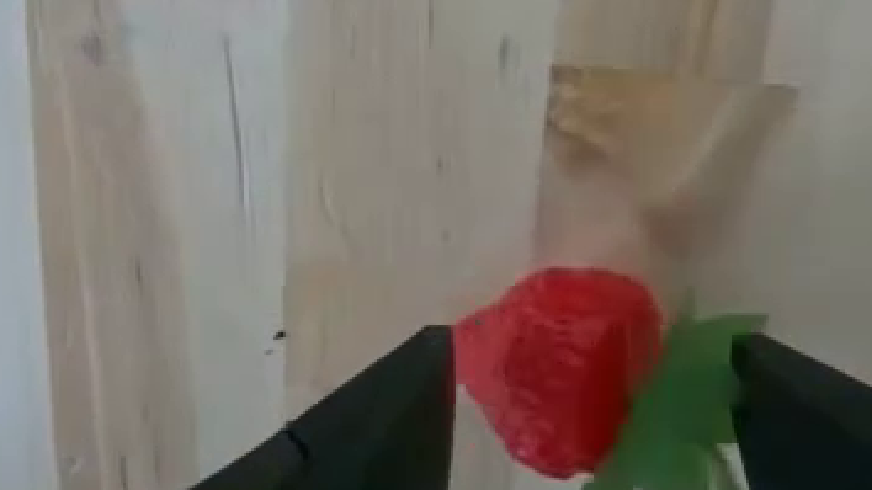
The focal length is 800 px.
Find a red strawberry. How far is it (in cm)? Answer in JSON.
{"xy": [560, 348], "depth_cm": 12.5}
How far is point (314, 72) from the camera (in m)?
0.135
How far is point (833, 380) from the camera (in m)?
0.088
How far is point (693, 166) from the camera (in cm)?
13.7
